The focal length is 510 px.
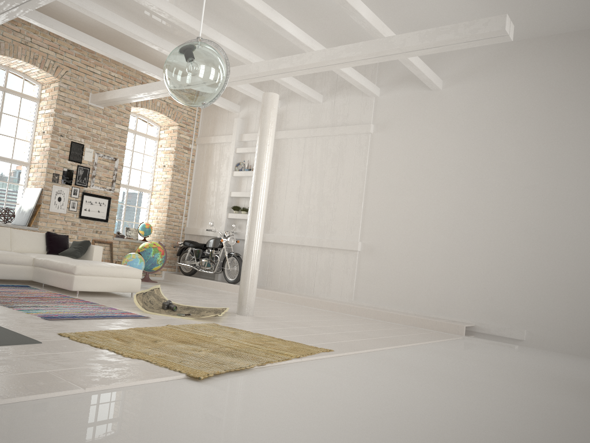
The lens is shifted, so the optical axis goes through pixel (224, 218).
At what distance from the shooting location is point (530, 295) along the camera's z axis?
25.2 feet

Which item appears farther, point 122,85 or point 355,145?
point 122,85

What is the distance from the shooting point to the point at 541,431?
3102 mm

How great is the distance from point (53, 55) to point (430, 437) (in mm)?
9327

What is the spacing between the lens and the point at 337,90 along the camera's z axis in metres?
10.3

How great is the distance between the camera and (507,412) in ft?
11.4

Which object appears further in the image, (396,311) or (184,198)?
(184,198)

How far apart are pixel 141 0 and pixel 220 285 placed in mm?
5981

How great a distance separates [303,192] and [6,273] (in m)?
5.93

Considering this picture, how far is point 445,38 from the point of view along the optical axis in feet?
19.0

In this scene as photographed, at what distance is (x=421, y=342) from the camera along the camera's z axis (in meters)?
6.44

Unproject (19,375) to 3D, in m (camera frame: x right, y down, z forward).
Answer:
(-1.14, 0.87, 2.86)

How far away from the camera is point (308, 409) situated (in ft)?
9.74

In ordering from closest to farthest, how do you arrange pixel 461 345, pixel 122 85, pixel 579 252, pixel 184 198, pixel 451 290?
1. pixel 461 345
2. pixel 579 252
3. pixel 451 290
4. pixel 122 85
5. pixel 184 198

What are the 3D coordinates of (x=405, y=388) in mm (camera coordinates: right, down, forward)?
(1348, 1261, 3824)

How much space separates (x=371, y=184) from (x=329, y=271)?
184 centimetres

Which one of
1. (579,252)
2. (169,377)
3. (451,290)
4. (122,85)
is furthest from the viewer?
(122,85)

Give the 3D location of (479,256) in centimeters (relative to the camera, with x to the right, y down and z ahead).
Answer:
(409, 61, 823)

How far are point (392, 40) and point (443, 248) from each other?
3.93 m

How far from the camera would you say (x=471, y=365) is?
5.25 meters

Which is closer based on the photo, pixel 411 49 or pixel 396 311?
pixel 411 49

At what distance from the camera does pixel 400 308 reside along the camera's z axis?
893 centimetres

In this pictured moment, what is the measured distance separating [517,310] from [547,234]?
48.1 inches
